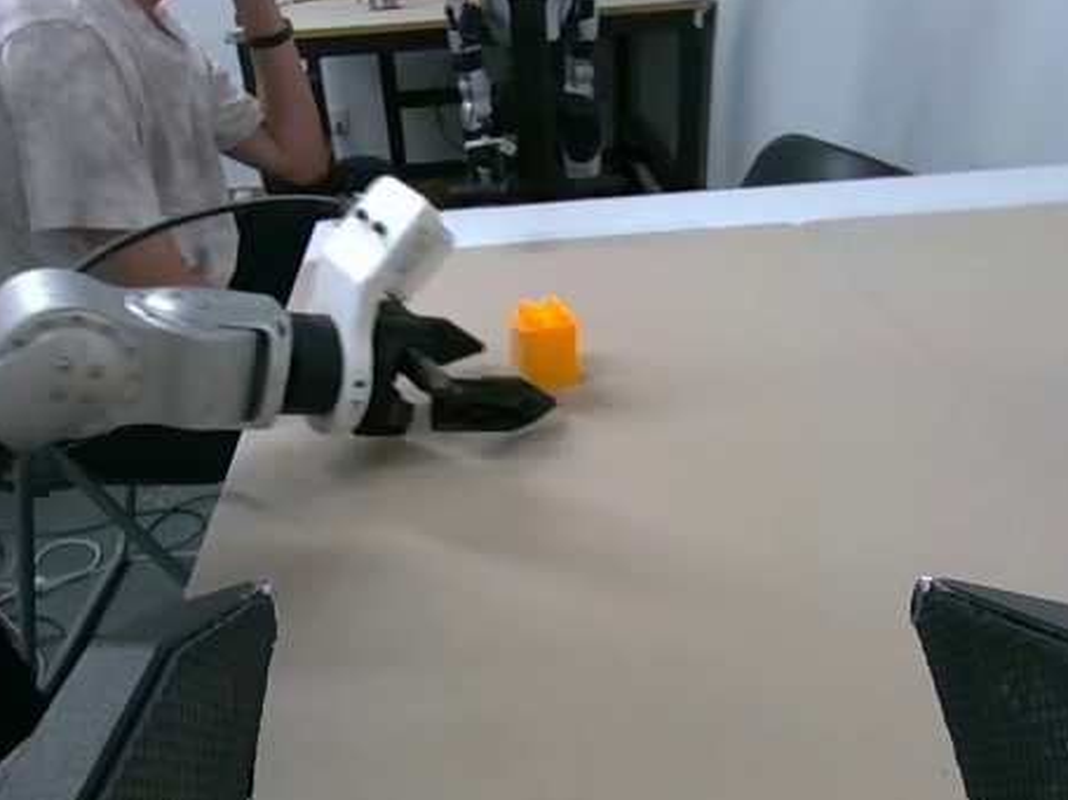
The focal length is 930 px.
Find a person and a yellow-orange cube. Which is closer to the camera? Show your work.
Person: at (95, 97), depth ~ 82.5 cm
Yellow-orange cube: at (548, 339), depth ~ 51.5 cm
Comparison: 51.5 < 82.5
Closer: yellow-orange cube
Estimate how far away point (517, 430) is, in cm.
47.7
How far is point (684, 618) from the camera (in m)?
0.35
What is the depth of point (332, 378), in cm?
43.2
